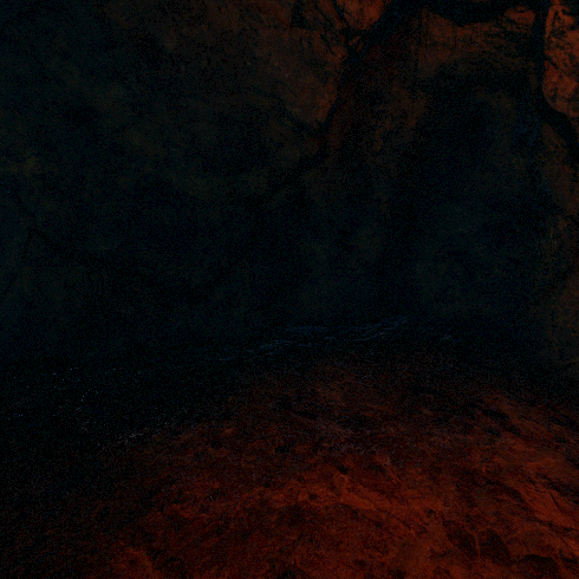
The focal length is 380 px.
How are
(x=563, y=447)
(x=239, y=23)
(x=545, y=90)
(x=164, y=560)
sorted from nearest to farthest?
(x=164, y=560)
(x=563, y=447)
(x=545, y=90)
(x=239, y=23)

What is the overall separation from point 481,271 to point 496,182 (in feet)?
3.58

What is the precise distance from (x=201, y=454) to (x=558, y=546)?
194cm

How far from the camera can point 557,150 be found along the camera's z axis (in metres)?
3.81

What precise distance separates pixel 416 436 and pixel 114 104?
452 centimetres

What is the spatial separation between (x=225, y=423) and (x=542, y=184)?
3969 mm

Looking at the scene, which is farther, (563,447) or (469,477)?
(563,447)

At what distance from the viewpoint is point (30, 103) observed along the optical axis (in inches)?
163

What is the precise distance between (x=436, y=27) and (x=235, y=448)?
4342 mm

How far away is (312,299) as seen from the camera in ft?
16.9

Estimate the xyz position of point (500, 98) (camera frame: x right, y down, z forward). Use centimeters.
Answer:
(238, -212, 446)

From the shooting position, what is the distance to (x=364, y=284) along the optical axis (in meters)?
5.09

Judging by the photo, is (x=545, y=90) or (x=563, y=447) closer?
(x=563, y=447)

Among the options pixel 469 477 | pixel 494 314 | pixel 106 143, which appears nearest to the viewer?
pixel 469 477

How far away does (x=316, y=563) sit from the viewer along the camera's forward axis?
156 centimetres

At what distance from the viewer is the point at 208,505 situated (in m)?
1.88

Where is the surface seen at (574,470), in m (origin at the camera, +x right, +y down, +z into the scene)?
(1.75, 1.12, 2.23)

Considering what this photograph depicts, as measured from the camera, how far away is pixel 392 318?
5.06m

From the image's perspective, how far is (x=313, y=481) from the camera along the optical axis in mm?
2035

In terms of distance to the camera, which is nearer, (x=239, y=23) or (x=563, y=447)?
(x=563, y=447)

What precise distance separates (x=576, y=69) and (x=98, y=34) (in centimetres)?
452

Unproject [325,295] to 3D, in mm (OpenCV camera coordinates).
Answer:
(486, 115, 5083)

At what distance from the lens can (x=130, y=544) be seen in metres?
1.65
